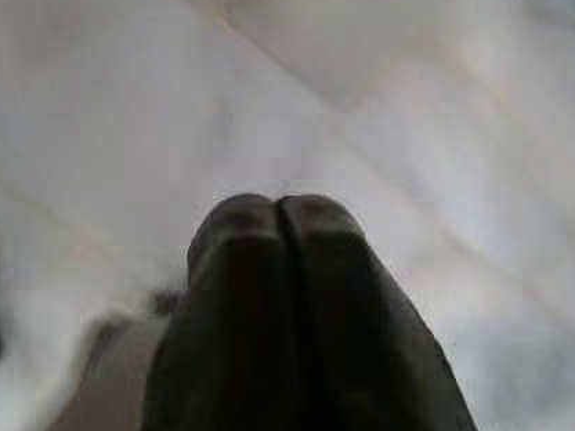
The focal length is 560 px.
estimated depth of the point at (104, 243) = 0.64 metres
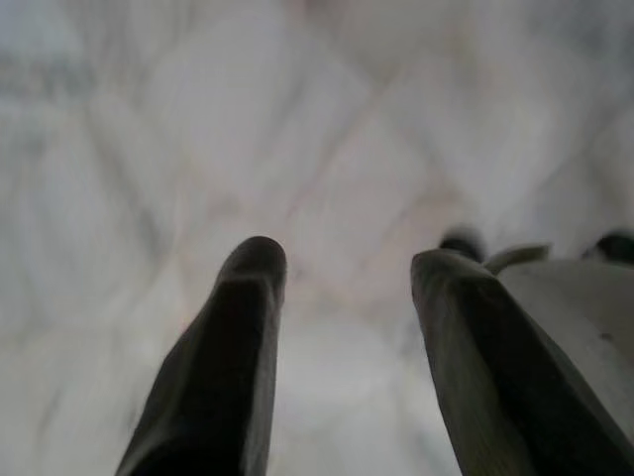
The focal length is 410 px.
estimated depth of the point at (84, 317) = 0.81 metres
